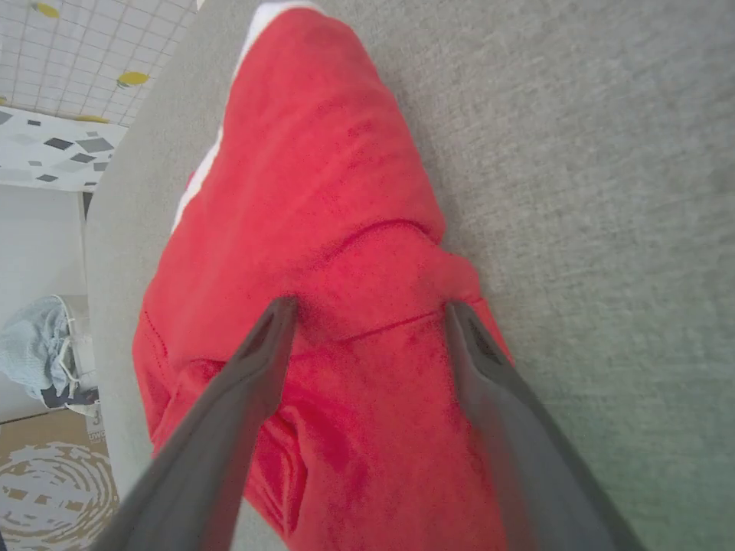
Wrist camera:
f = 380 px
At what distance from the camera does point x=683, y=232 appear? 8.2 centimeters
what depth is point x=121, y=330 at 38.0 centimeters
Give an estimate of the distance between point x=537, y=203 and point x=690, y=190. 3.2 centimeters
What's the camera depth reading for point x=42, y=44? 75.4 centimeters
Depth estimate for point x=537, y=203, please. 10.3 centimeters
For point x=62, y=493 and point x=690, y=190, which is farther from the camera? point x=62, y=493
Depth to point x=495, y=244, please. 11.1 centimeters
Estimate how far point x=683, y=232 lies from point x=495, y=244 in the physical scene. 4.2 centimeters
